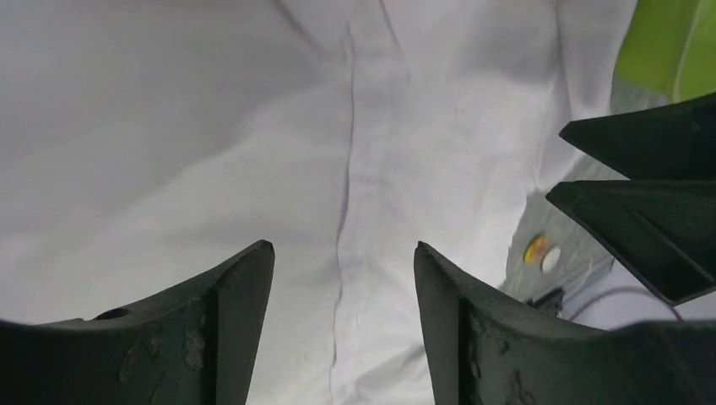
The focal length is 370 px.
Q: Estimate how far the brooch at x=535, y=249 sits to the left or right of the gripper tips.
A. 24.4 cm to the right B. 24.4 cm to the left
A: A
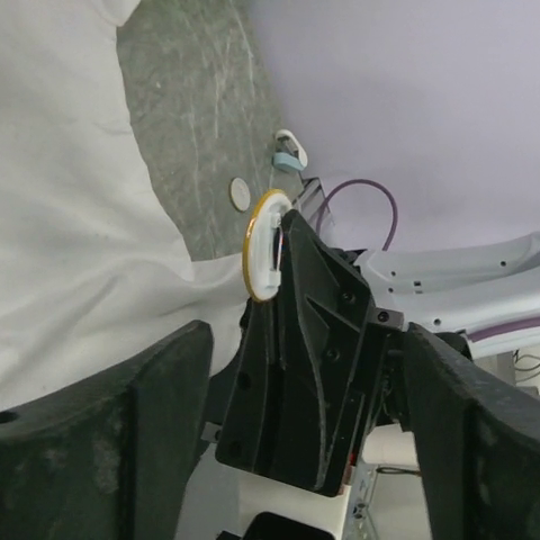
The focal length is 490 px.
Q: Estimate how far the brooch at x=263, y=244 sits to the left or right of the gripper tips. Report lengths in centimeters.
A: 1.7 cm to the left
